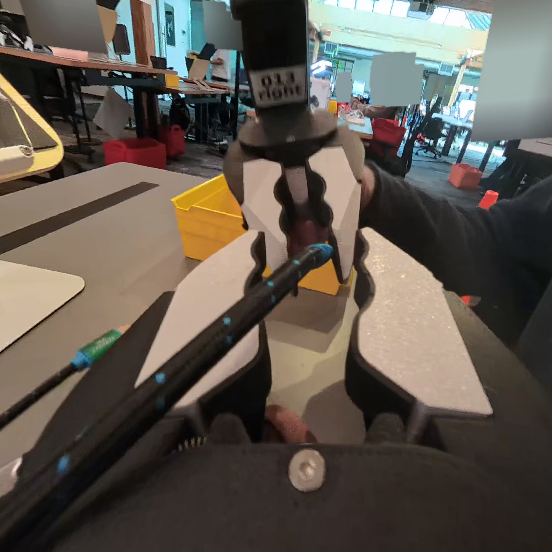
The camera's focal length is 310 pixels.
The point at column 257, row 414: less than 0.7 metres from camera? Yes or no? yes
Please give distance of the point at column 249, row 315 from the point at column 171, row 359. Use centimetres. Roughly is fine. Approximately 2 centimetres.
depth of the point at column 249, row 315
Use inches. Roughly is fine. Looks like 3 inches.
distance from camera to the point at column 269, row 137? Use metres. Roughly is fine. That's 0.21 metres.
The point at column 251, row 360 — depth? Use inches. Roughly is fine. Roughly 3 inches.
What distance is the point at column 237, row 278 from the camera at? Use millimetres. Maybe 99 millimetres.
